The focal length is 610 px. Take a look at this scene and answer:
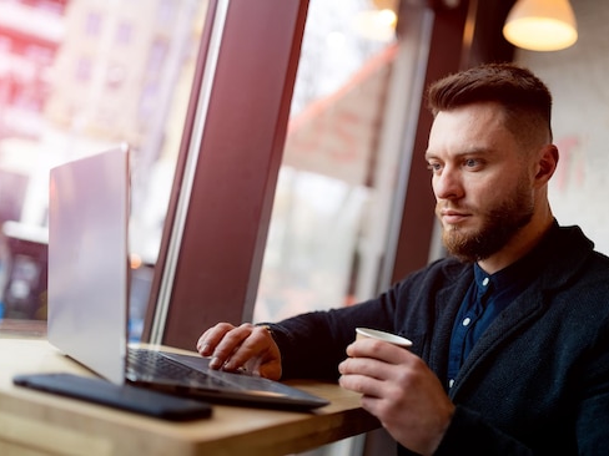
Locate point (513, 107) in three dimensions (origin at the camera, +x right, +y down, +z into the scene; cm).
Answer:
(51, -30, 148)

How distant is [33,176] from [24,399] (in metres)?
1.11

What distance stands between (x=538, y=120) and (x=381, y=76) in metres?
1.73

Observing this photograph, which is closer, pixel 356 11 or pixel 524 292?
pixel 524 292

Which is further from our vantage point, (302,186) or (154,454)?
(302,186)

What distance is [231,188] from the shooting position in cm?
199

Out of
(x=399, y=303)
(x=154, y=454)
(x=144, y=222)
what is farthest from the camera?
(x=144, y=222)

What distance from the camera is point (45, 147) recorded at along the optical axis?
1.72 metres

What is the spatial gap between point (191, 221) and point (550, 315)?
116 cm

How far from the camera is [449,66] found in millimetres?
2991

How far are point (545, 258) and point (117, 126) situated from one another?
1.31 meters

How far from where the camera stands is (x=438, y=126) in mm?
1532

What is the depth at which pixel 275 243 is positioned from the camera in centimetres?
259

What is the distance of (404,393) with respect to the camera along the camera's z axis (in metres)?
0.92

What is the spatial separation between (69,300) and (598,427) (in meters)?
0.89

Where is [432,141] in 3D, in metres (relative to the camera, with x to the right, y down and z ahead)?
(0.32, -0.22, 1.53)

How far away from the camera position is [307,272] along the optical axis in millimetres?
2973

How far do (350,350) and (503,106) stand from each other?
0.81 m

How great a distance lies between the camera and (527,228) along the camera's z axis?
1488 mm

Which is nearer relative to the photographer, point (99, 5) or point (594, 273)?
point (594, 273)

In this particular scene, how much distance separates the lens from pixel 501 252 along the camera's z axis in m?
1.48

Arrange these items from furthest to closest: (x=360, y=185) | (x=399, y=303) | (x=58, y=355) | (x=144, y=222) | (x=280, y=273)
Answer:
1. (x=360, y=185)
2. (x=280, y=273)
3. (x=144, y=222)
4. (x=399, y=303)
5. (x=58, y=355)

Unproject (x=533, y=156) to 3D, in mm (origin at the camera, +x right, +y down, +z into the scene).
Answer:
(575, -180, 1518)
